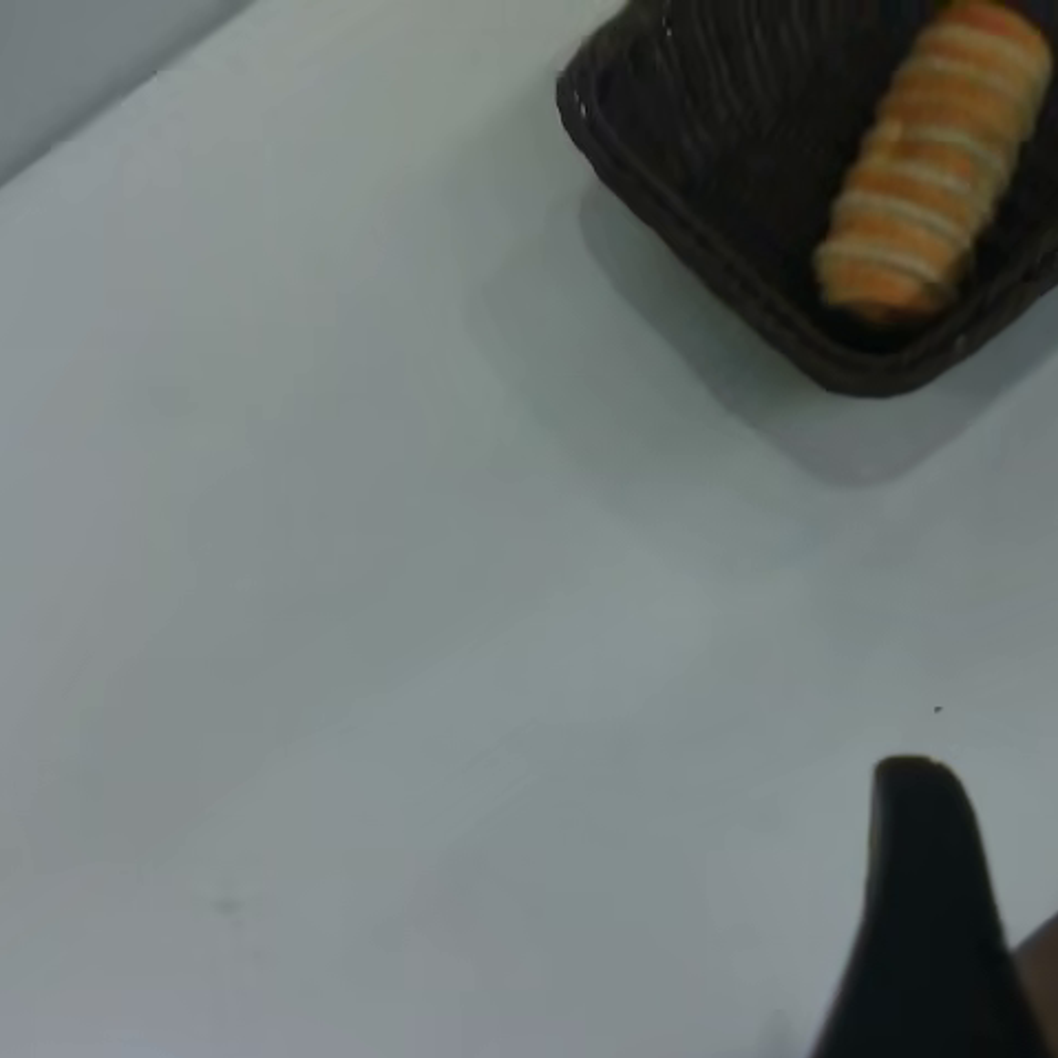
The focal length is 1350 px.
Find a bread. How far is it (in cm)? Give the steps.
Position in the image: (930, 157)
Endpoints: (868, 132), (1002, 194)
Apparent span = √((1002 - 868)² + (194 - 132)²) = 148 px
True span ≈ 6.1 cm
Depth = focal length × true span / apparent span = 1350 × 6.1 / 148 = 55.6 cm
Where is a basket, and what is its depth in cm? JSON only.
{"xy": [710, 157], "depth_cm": 60.2}
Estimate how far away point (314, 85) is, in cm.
64.8
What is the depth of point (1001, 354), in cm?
58.0
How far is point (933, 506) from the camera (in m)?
0.564
